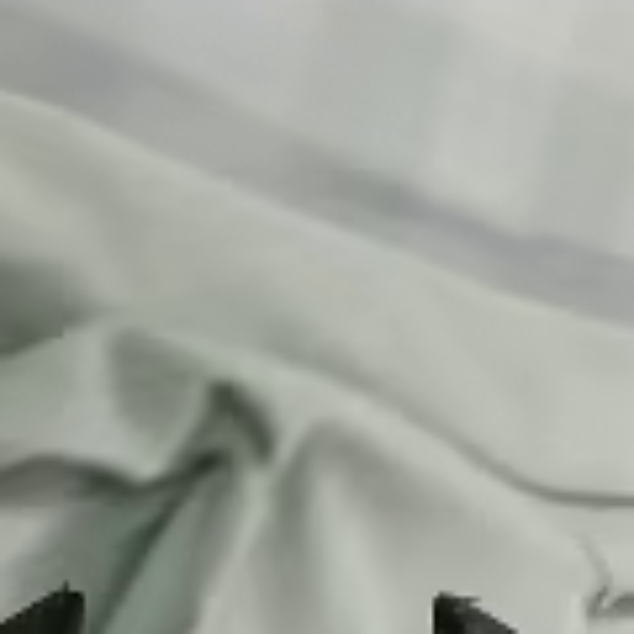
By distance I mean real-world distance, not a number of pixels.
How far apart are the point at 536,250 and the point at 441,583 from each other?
89 mm

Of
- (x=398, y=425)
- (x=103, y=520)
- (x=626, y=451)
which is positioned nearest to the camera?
(x=103, y=520)

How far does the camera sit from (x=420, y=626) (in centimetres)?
32.8

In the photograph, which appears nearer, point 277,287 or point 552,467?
point 277,287

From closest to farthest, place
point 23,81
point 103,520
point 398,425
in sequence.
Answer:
point 23,81 → point 103,520 → point 398,425

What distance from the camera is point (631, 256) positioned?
0.344 m

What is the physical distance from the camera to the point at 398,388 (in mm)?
293

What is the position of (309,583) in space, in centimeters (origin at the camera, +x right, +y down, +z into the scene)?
(-0.2, 6.2, 29.2)

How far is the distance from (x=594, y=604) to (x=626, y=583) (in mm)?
17

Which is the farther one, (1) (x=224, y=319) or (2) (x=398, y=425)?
(2) (x=398, y=425)

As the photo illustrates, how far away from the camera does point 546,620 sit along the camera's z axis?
37.3 centimetres

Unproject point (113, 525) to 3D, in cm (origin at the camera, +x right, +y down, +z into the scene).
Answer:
(-4.0, 4.1, 24.6)

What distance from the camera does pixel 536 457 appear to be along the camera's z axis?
1.124ft

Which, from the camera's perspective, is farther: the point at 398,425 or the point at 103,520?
the point at 398,425

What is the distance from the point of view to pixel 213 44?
227mm

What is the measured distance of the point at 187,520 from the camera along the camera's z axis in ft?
0.847

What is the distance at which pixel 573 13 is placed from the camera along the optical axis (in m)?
0.299

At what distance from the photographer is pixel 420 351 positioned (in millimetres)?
294

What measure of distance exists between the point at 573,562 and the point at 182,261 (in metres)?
0.190

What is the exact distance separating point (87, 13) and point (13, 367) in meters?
0.060

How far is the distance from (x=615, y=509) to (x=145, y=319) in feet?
0.649

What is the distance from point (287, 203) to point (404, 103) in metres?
0.036

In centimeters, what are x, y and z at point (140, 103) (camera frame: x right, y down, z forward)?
(-3.0, -3.6, 21.9)
